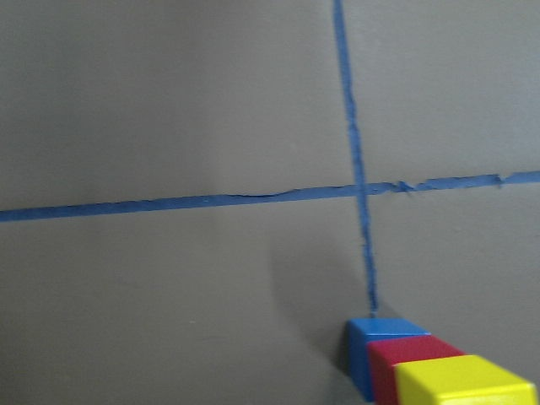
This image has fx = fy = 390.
Question: In this picture, how far from the camera is the point at [445, 45]? Answer in cm. No need to be exact.
Answer: Roughly 36 centimetres

Question: Is it the point at [359, 334] or the point at [306, 175] that's closer to the camera?
Answer: The point at [359, 334]

Question: How far is the point at [398, 240] from me, looking through this camera? Answer in cm. No need to be exact.
Answer: Roughly 34 centimetres

Question: The point at [122, 84] — depth? Answer in cm. No need to be exact.
Answer: Roughly 34 centimetres

Question: distance from camera to the point at [517, 176]? Answer in cm. No need to be exact.
Answer: Roughly 35 centimetres

Question: Give me the range from the camera to the point at [94, 332]. Answer in cm. No need to be exact.
Answer: Roughly 33 centimetres

Question: Taking depth into account, what's the distance between the point at [122, 84] and the point at [94, 332]? Answer in cm. No need to be exact.
Answer: Roughly 21 centimetres

Question: Estimate the true distance between the point at [306, 175] and the point at [445, 45]. Answer in cm. No need to be exact.
Answer: Roughly 18 centimetres

